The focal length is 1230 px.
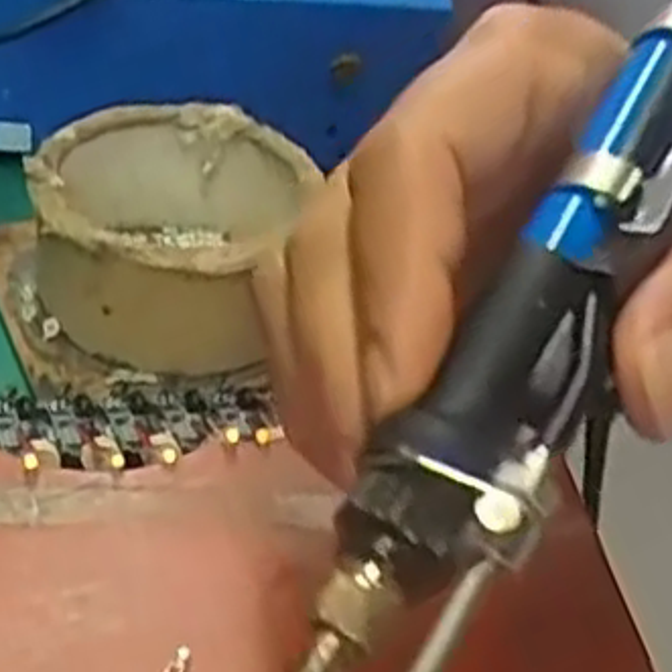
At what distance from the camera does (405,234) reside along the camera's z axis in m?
0.201

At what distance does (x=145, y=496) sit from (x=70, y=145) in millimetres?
144

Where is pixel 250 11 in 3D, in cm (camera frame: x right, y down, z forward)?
(-2.9, -10.7, 41.9)

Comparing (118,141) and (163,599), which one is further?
(118,141)

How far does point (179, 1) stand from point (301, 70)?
48 millimetres

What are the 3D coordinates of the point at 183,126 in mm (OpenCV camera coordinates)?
(-49, -66, 399)

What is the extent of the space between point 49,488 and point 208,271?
3.51 inches

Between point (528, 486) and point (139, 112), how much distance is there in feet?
0.832

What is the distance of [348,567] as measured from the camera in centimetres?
18.0

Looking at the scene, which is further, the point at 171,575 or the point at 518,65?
the point at 171,575

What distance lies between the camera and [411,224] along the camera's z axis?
0.201 metres

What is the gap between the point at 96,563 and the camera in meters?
0.260

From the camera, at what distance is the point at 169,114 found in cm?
39.6

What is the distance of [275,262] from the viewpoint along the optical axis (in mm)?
232

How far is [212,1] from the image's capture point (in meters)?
0.417

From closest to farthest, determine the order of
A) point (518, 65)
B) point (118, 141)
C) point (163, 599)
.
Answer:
point (518, 65) → point (163, 599) → point (118, 141)

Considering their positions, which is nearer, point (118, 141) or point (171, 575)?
point (171, 575)

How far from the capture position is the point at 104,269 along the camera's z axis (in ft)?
1.123

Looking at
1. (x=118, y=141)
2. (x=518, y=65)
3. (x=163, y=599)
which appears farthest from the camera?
(x=118, y=141)

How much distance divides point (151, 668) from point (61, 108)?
0.248 metres

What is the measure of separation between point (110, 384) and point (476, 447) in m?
0.188

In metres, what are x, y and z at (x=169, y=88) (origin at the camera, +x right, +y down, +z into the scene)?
(-0.058, -0.085, 0.429)

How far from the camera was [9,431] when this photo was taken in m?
0.317
